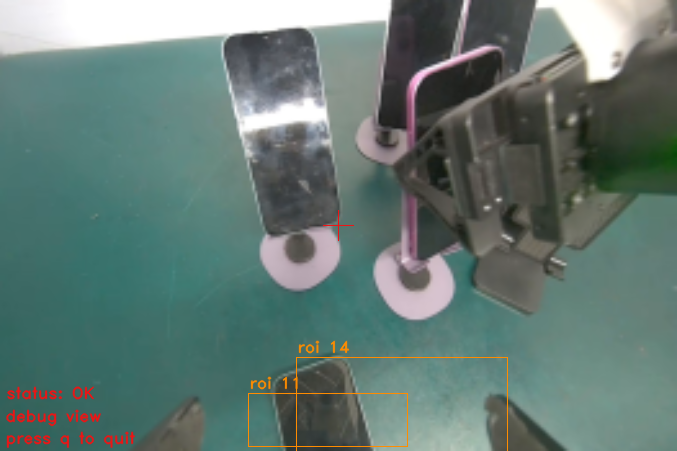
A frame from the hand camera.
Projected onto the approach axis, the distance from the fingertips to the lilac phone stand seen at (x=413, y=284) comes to 202 millimeters.
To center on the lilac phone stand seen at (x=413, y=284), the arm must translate right.
